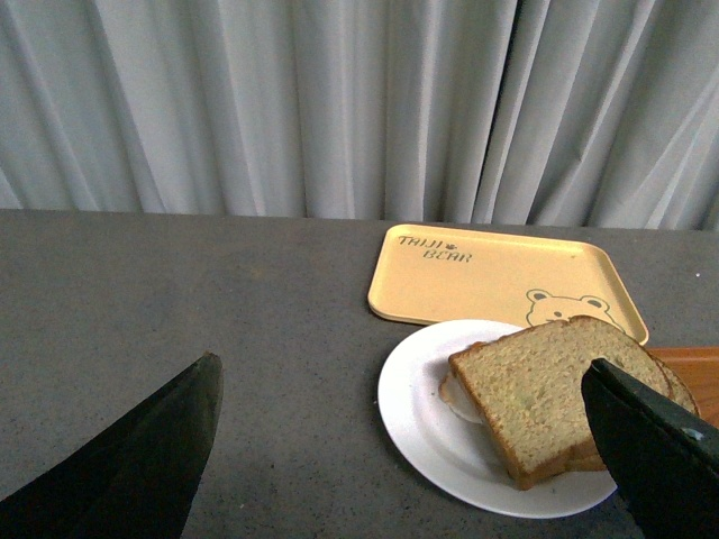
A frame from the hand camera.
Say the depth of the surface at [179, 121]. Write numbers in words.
sixty-seven centimetres
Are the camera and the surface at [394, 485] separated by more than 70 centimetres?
nope
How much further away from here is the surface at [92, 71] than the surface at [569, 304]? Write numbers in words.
nine centimetres
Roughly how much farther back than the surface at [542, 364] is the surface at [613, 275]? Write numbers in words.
twenty-one centimetres
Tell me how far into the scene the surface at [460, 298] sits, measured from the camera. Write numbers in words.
fifty-four centimetres
